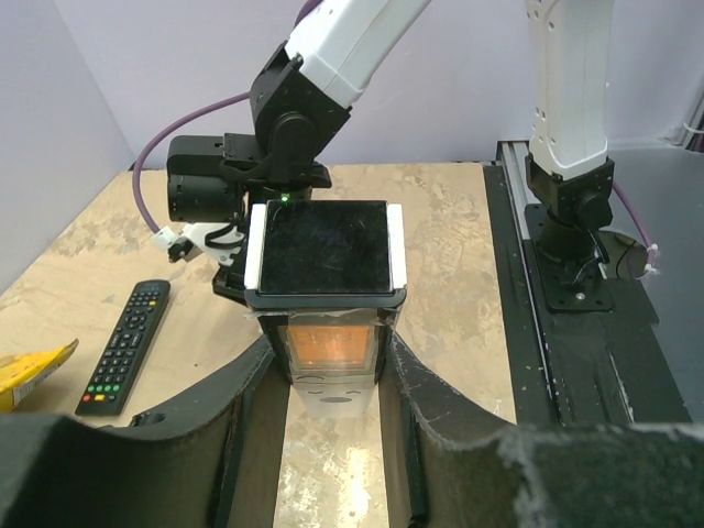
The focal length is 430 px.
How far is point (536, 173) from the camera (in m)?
0.469
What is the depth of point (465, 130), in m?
0.755
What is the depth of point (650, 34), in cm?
61.6
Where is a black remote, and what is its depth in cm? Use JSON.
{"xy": [103, 398], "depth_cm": 45.5}
